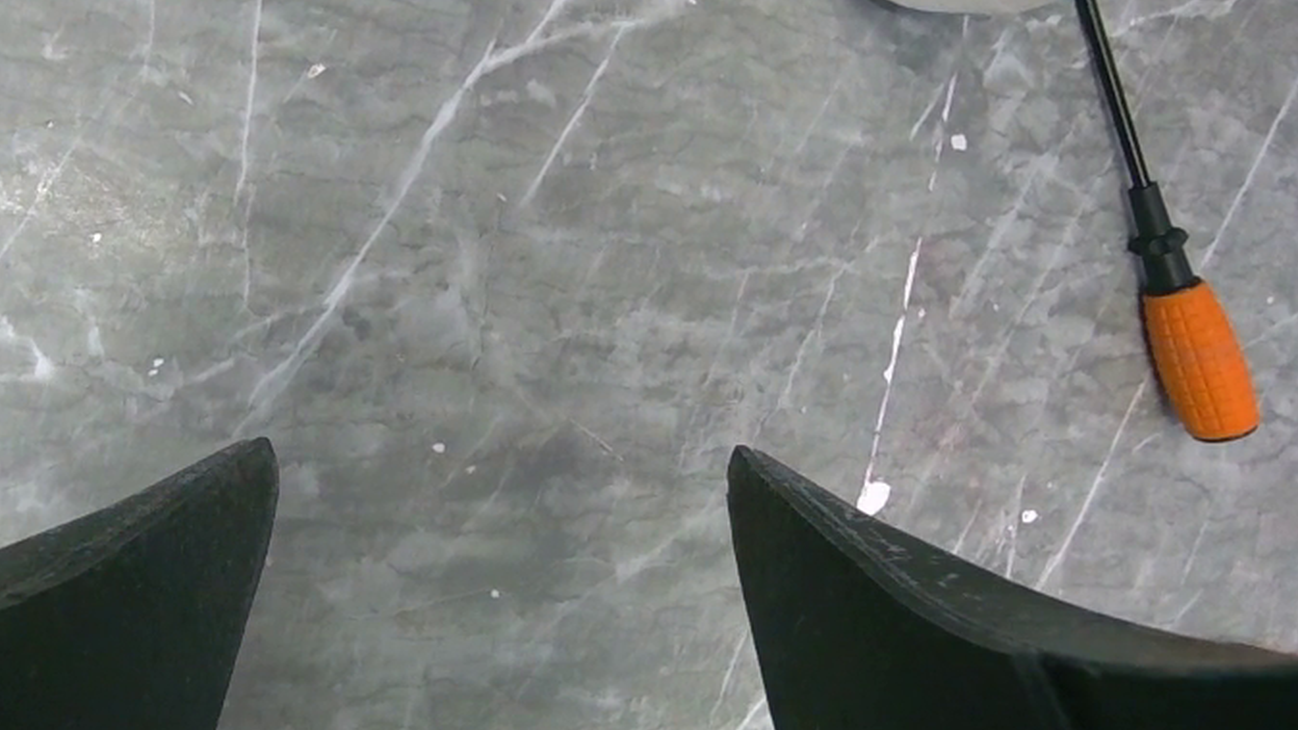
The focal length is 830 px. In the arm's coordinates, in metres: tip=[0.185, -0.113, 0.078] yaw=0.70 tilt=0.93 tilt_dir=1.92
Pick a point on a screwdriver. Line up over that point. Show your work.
Screwdriver: at (1200, 368)
Going straight down, the gripper lands at: (391, 421)
Offset right in the image: about 0.309 m
Offset up in the image: about 0.013 m
Image right, in the arm's axes = (cos(yaw), sin(yaw)) = (cos(0.70), sin(0.70)) = (0.765, 0.644)
Image up, in the arm's axes = (-sin(yaw), cos(yaw)) = (-0.644, 0.765)
Move = offset right * image right + offset up * image up = 0.309 * (0.765, 0.644) + 0.013 * (-0.644, 0.765) = (0.228, 0.209) m
New position = tip + move = (0.185, -0.113) + (0.228, 0.209) = (0.413, 0.096) m
Length of the move = sqrt(0.228^2 + 0.209^2) = 0.309 m
Lined up before moving (within 0.02 m)? 0.309 >= 0.02, so no
